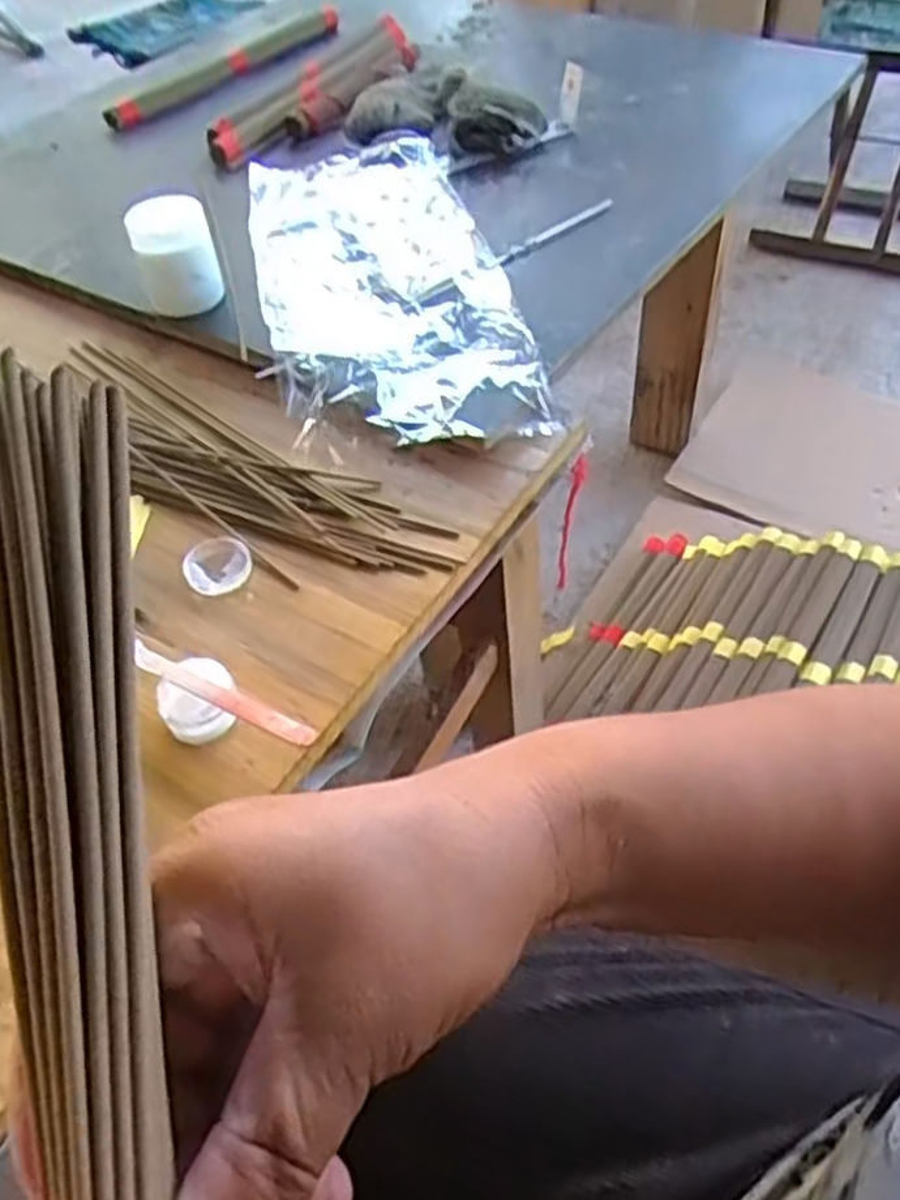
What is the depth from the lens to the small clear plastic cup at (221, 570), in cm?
54.1
